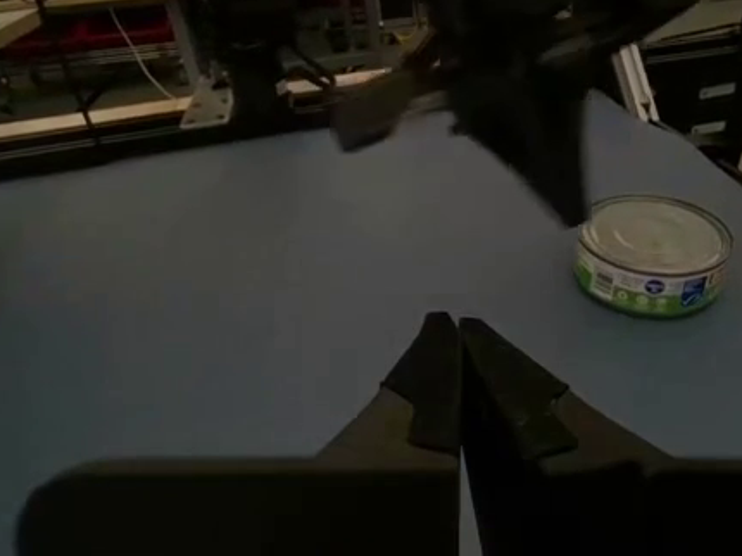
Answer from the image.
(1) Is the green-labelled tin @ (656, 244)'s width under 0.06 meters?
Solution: no
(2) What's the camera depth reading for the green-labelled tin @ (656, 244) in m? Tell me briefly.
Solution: Around 0.31 meters.
